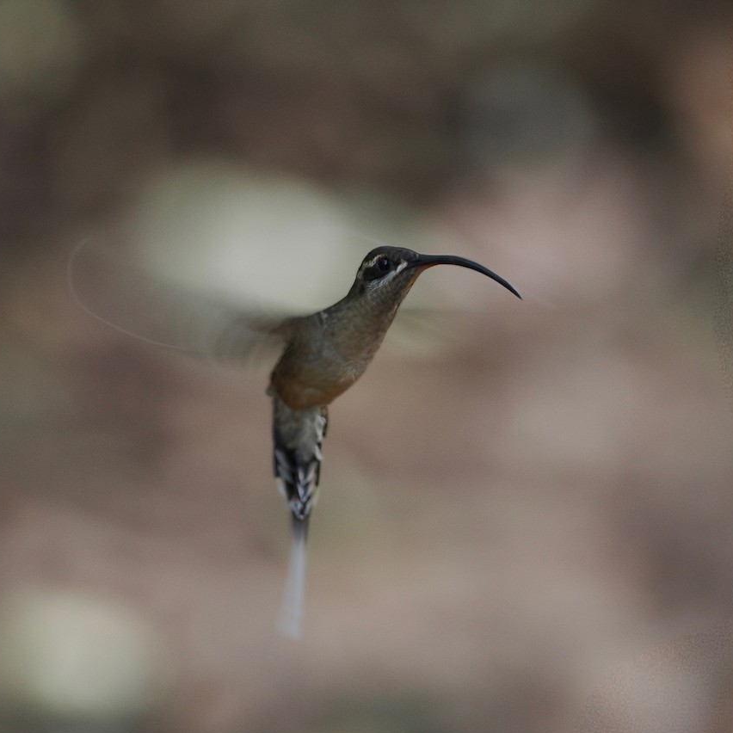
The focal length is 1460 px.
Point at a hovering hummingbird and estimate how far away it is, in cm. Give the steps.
Location: (310, 376)
Edge pixels: (279, 626), (375, 249)
Size in the image = √((375 − 279)² + (626 − 249)²) = 389 px
Real size ≈ 12.4 cm
Distance from the camera = focal length × real size ÷ size in the image = 1460 × 12.4 ÷ 389 = 46.5 cm
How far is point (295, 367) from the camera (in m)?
0.471
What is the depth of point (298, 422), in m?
0.507
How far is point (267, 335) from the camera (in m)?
0.476
